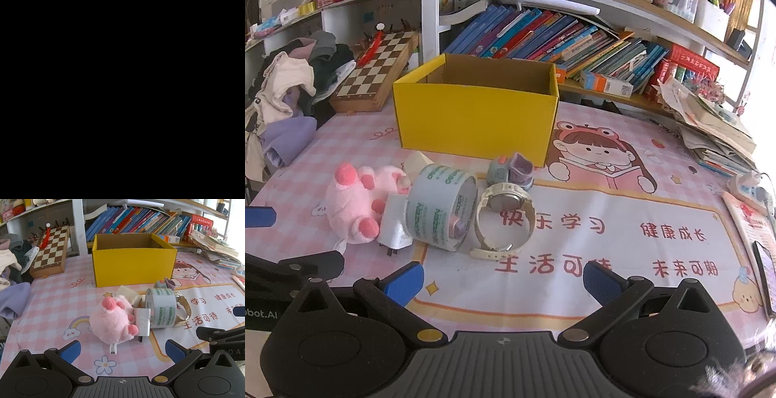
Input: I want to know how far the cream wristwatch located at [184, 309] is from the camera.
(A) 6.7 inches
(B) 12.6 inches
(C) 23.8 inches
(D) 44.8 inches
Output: B
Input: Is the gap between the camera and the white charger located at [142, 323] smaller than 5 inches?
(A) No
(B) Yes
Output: A
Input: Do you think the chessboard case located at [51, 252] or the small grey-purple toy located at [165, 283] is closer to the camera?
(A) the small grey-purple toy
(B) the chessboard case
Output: A
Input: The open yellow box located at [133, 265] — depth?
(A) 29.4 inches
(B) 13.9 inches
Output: B
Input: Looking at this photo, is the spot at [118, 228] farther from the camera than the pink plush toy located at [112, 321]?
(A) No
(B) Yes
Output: B
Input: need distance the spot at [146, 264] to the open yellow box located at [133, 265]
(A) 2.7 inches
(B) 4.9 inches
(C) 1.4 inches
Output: C
